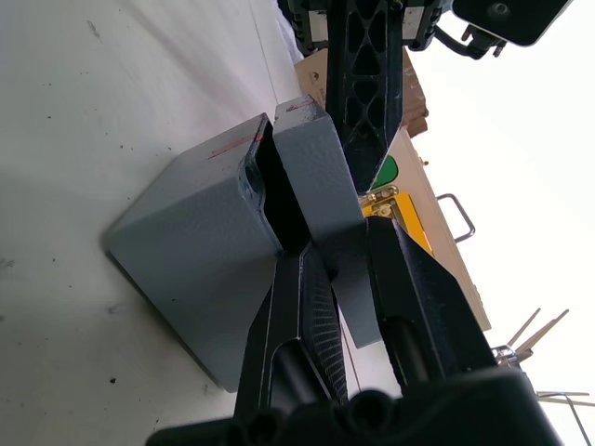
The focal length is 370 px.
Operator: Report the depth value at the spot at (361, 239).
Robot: About 9.5 cm.
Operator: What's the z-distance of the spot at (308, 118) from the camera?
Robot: About 9.0 cm.
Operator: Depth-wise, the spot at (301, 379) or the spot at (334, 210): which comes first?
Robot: The spot at (301, 379).
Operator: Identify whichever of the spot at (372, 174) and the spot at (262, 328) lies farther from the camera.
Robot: The spot at (372, 174).
